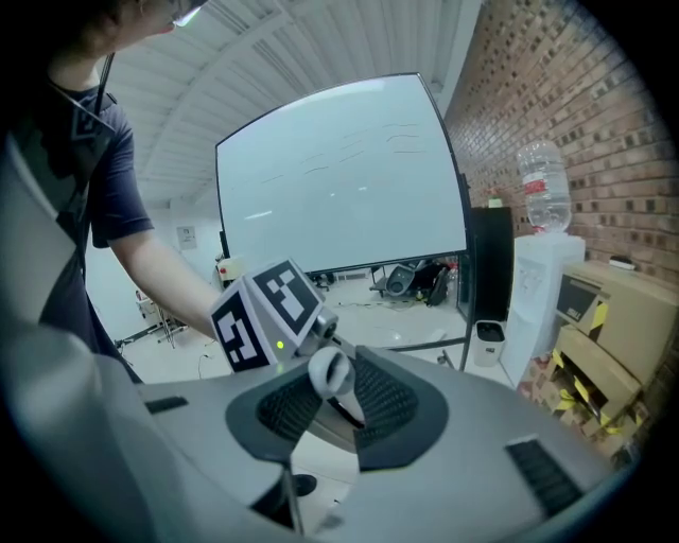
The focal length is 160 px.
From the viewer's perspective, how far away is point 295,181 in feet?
2.167

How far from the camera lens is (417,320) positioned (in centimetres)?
155.8

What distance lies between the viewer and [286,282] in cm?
13.3

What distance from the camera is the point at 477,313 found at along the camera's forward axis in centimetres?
116.0

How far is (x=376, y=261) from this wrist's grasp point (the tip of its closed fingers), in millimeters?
585

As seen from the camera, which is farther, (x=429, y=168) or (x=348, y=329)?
(x=348, y=329)

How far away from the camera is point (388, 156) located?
1.828ft

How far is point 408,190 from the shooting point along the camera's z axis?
1.876 ft

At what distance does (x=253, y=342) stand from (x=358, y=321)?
1860mm

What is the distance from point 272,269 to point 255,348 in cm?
6.3

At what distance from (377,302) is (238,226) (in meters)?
1.961

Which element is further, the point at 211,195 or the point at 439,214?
the point at 211,195

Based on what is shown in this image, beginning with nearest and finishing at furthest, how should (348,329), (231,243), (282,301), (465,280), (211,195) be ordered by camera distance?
(282,301)
(231,243)
(465,280)
(348,329)
(211,195)

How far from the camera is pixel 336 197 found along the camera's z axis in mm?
638

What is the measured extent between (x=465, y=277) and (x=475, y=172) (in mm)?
1201

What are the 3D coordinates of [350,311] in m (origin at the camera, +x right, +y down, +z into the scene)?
(0.165, 0.589, 2.166)

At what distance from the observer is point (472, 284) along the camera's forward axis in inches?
22.91

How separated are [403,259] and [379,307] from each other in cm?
157.4

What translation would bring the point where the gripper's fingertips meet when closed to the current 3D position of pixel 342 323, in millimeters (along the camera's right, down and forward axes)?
(48, 616, 1766)

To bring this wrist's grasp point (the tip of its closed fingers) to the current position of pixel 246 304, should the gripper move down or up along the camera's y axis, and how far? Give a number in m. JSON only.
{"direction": "up", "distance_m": 0.028}

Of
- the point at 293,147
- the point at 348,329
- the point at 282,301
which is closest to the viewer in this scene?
the point at 282,301

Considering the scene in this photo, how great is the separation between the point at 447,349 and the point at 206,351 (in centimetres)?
264.8

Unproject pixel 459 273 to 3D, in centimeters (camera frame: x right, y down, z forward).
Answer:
(126.3, 4.4, 143.1)

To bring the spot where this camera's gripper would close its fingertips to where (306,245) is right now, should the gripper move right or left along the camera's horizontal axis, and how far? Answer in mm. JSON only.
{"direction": "left", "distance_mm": 141}

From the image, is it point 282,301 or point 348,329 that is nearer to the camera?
point 282,301

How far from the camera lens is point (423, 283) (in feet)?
6.743

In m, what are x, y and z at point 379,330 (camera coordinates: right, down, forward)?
(0.422, 0.642, 1.574)
